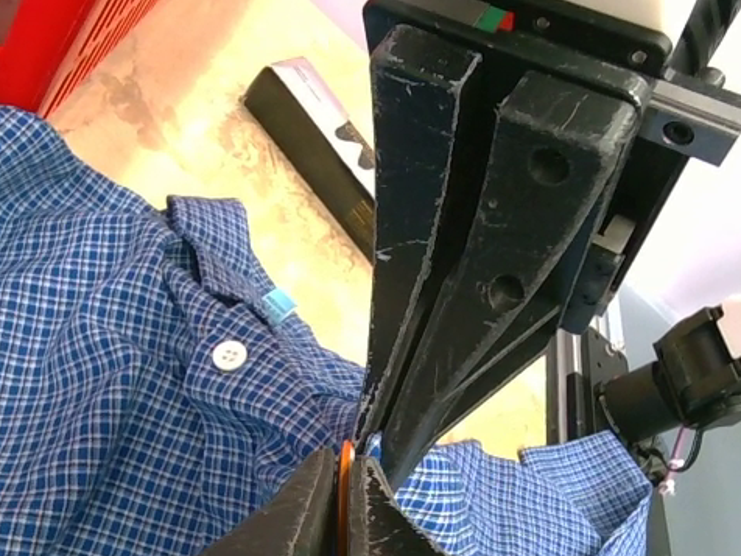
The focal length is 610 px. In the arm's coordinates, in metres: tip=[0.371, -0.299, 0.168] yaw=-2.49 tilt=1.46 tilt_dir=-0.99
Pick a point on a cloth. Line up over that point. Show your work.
Cloth: pixel (59, 430)
Spot straight below the gripper: (342, 466)
Offset right in the image ≈ -0.048 m
Offset up in the image ≈ 0.051 m
Image right, in the arm's axes = (cos(yaw), sin(yaw)) = (cos(-2.49), sin(-2.49)) = (-0.795, -0.606)
Image up, in the arm's axes = (-sin(yaw), cos(yaw)) = (0.606, -0.795)
Move = offset right * image right + offset up * image up = -0.048 * (-0.795, -0.606) + 0.051 * (0.606, -0.795) = (0.069, -0.011) m
Goal = tip + move = (0.371, -0.299) + (0.069, -0.011) = (0.440, -0.310) m
Length of the move = sqrt(0.069^2 + (-0.011)^2) = 0.070 m
Lined up before moving (within 0.02 m)? 0.070 >= 0.02, so no
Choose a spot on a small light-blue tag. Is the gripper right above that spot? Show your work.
Small light-blue tag: pixel (277, 302)
Spot straight below the gripper: (342, 466)
Offset right in the image ≈ 0.040 m, ignoring height (the point only appears left of the landing spot because of the viewpoint)
Offset up in the image ≈ 0.162 m
Image right, in the arm's axes = (cos(yaw), sin(yaw)) = (cos(-2.49), sin(-2.49)) = (-0.795, -0.606)
Image up, in the arm's axes = (-sin(yaw), cos(yaw)) = (0.606, -0.795)
Move = offset right * image right + offset up * image up = 0.040 * (-0.795, -0.606) + 0.162 * (0.606, -0.795) = (0.066, -0.153) m
Goal = tip + move = (0.371, -0.299) + (0.066, -0.153) = (0.437, -0.452) m
Length of the move = sqrt(0.066^2 + (-0.153)^2) = 0.167 m
Lined up (within 0.02 m)? 0.167 >= 0.02, so no
